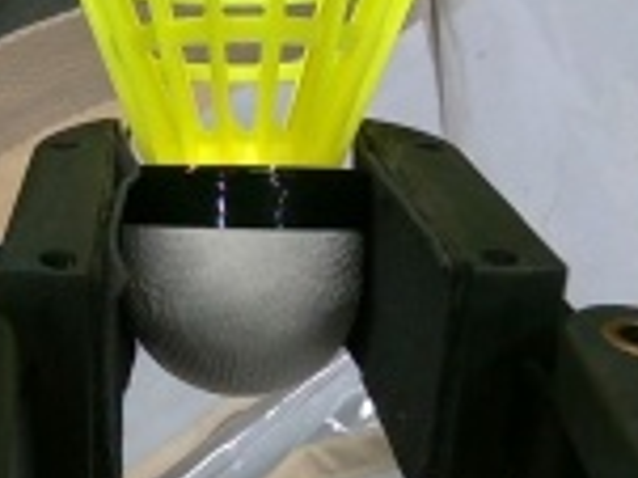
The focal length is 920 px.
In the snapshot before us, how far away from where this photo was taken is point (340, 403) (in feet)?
0.978

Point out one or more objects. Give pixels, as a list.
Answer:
- grey rounded cork [247,306]

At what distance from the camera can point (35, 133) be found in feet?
0.645

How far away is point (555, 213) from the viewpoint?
0.336 metres

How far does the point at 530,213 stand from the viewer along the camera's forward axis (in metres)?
0.336

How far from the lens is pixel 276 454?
0.955 ft

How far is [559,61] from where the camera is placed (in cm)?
37.4

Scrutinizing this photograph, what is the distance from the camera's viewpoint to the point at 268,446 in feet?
0.959

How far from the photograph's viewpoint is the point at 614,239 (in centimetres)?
32.9
